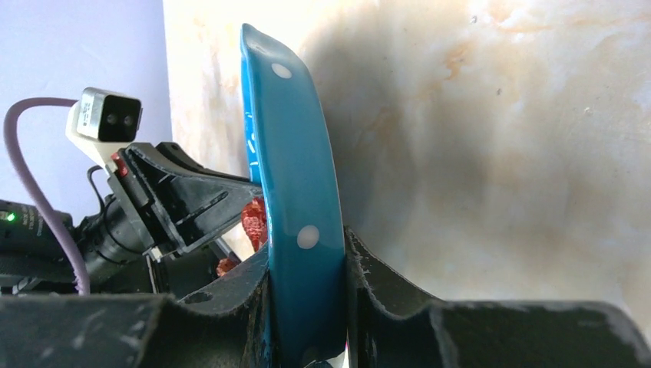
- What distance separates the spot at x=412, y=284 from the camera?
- 8.4 cm
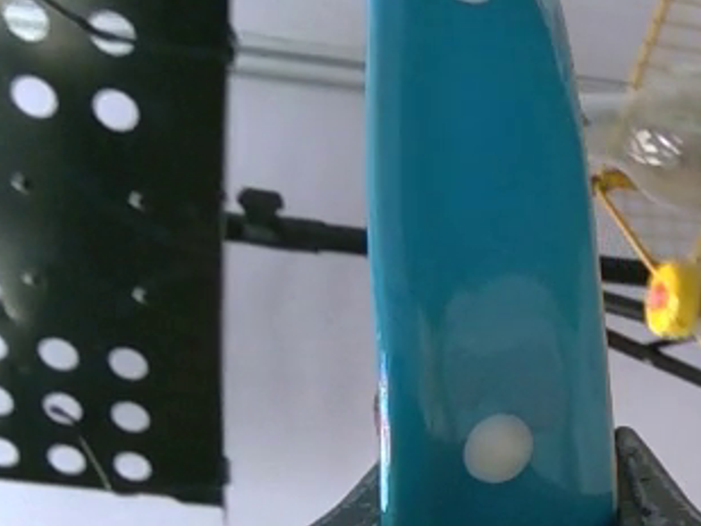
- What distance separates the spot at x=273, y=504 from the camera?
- 79.8 cm
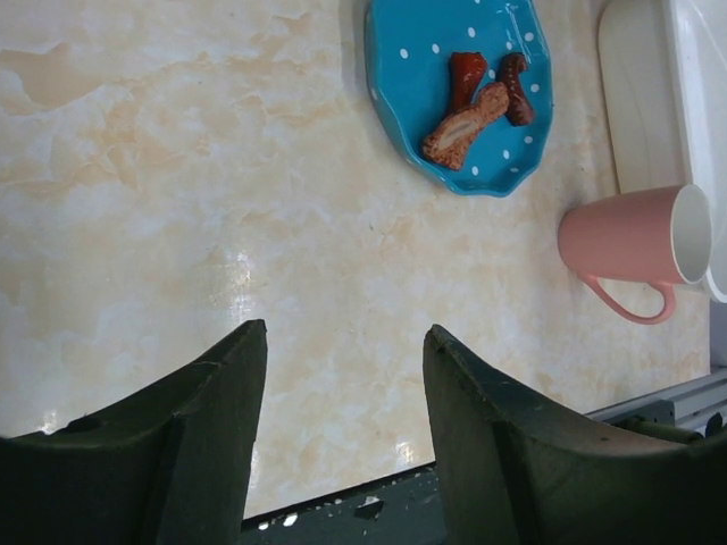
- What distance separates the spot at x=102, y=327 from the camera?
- 24.1 cm
